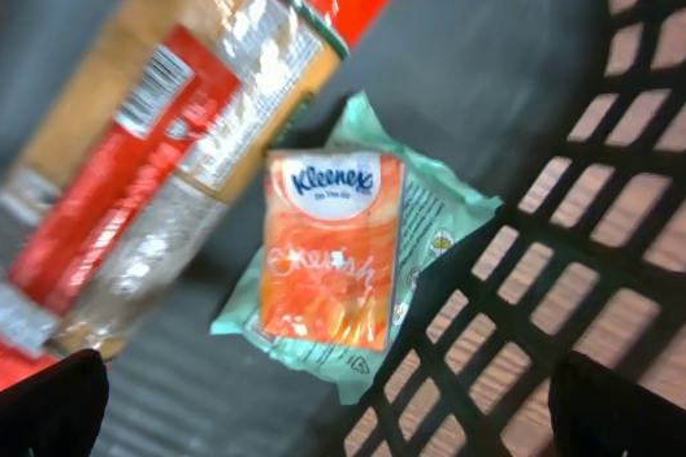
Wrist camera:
1. Sideways distance, fingertips to the mint-green packet? Round it.
2 inches to the right.
2. gripper to the long red-labelled package: go left or go right?
Left.
3. What about the orange Kleenex pack, within 1.3 inches of the jaw tips? Yes or no?
No.
4. Could you estimate how far the long red-labelled package is from the camera? Round it.
6 inches.
5. Range to the mint-green packet? Round it.
7 inches.
